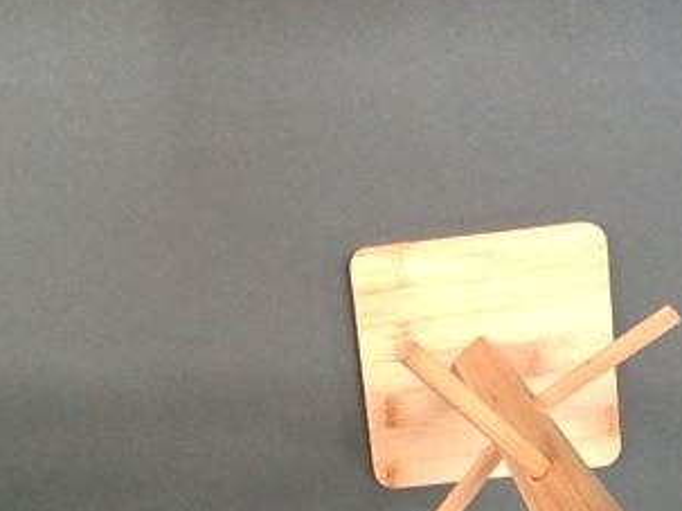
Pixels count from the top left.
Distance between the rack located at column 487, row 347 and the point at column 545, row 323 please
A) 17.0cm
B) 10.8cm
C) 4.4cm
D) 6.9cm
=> C
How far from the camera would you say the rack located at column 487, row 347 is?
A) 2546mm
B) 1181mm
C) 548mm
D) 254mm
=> C
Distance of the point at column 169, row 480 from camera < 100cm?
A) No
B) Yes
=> B
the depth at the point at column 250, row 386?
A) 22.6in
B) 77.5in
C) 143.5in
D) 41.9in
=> A
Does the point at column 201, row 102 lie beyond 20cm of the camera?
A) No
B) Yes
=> B
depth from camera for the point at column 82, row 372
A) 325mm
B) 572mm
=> B
